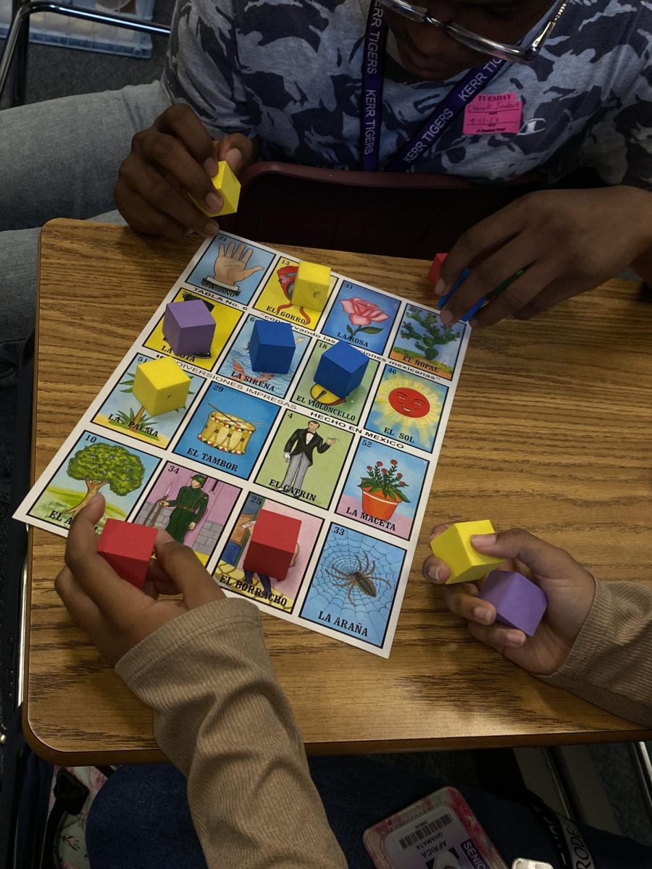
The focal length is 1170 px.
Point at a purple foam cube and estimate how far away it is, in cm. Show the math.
Pixel: (514, 599)
Edge pixels: (488, 575), (539, 621)
Size in the image = sqrt((539 - 488)^2 + (621 - 575)^2) = 69 px
Real size ≈ 3.4 cm
Distance from the camera = focal length * real size / size in the image = 1170 * 3.4 / 69 = 57.7 cm
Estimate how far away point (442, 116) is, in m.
0.742
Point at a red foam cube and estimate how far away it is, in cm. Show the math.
Pixel: (127, 549)
Edge pixels: (113, 518), (143, 584)
Size in the image = sqrt((143 - 113)^2 + (584 - 518)^2) = 72 px
Real size ≈ 3.4 cm
Distance from the camera = focal length * real size / size in the image = 1170 * 3.4 / 72 = 55.2 cm
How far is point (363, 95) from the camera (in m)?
0.742
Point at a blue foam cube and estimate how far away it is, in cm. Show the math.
Pixel: (340, 368)
Edge pixels: (327, 389), (355, 347)
Size in the image = sqrt((355 - 327)^2 + (389 - 347)^2) = 50 px
Real size ≈ 2.8 cm
Distance from the camera = focal length * real size / size in the image = 1170 * 2.8 / 50 = 65.5 cm
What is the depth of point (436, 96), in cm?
74.6
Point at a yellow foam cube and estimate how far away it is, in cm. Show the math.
Pixel: (464, 551)
Edge pixels: (456, 522), (474, 581)
Size in the image = sqrt((474 - 456)^2 + (581 - 522)^2) = 62 px
Real size ≈ 3.1 cm
Distance from the camera = focal length * real size / size in the image = 1170 * 3.1 / 62 = 58.5 cm
